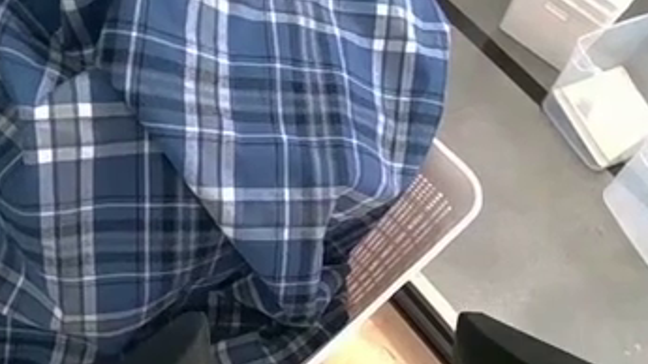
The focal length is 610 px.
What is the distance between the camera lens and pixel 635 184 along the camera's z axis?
1.656m

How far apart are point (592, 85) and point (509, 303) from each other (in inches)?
30.46

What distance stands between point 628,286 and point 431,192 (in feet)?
4.913

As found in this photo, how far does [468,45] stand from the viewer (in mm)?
2018

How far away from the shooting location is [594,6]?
1.765 metres

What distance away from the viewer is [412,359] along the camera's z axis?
512 millimetres

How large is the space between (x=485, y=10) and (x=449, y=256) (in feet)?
3.133

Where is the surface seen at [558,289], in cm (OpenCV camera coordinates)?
(60.3, 28.1, 159.3)

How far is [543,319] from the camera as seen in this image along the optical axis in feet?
5.041

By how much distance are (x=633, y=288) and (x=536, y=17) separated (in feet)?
2.799

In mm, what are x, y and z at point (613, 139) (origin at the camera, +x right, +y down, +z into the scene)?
(823, -116, 1810)

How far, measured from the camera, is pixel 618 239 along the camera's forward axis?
67.70 inches

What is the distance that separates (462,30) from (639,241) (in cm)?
84.2

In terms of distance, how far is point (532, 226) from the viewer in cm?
168.8

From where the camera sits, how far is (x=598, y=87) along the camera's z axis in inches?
75.25

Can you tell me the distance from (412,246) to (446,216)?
3.2 cm

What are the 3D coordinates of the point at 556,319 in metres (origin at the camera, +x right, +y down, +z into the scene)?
(0.582, 0.348, 1.544)

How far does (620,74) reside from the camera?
196.2cm
